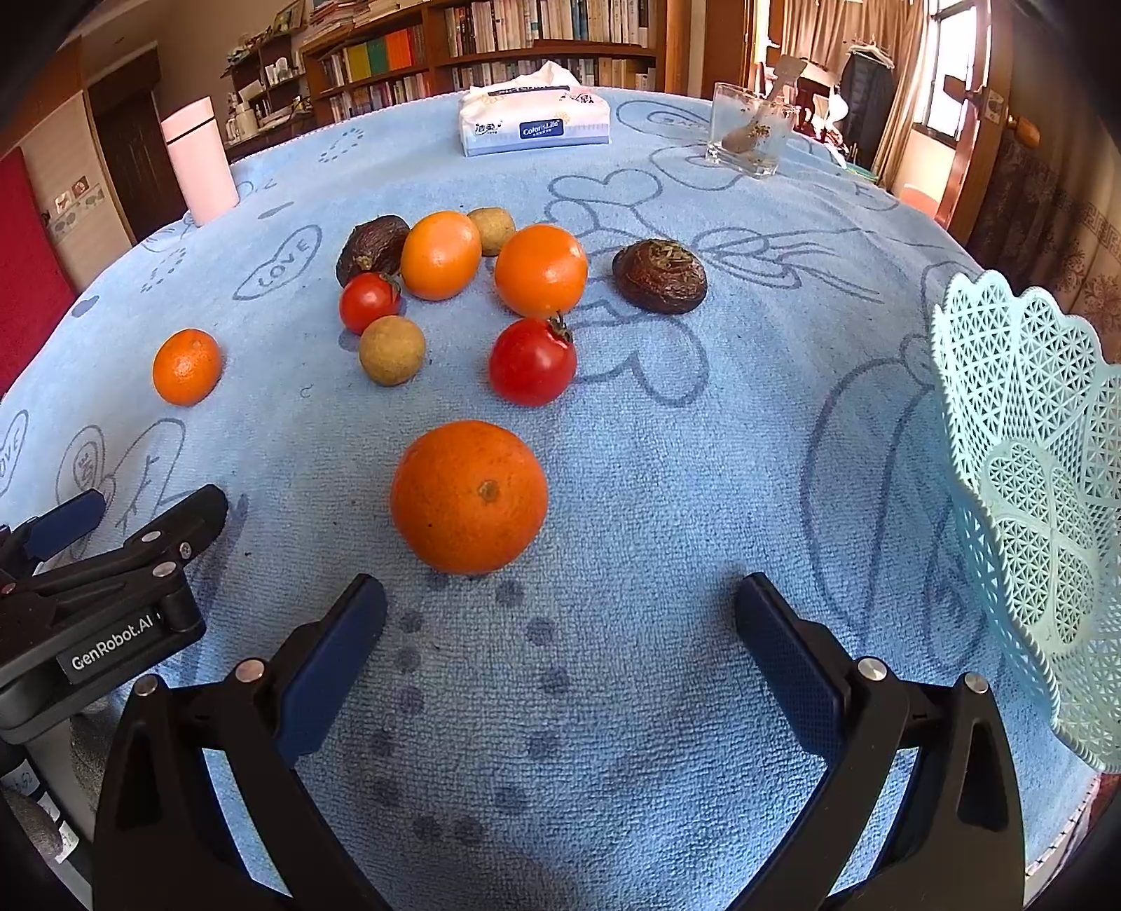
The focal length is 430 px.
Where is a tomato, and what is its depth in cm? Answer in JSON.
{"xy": [533, 361], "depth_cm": 12.8}
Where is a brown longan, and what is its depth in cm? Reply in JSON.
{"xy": [391, 349], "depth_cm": 13.8}
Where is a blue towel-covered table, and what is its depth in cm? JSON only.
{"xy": [631, 701], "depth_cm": 8.9}
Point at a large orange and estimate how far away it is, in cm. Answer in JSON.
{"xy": [468, 496], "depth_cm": 9.3}
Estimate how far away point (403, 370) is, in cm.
14.3
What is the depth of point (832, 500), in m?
0.12
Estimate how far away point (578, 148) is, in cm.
28.5
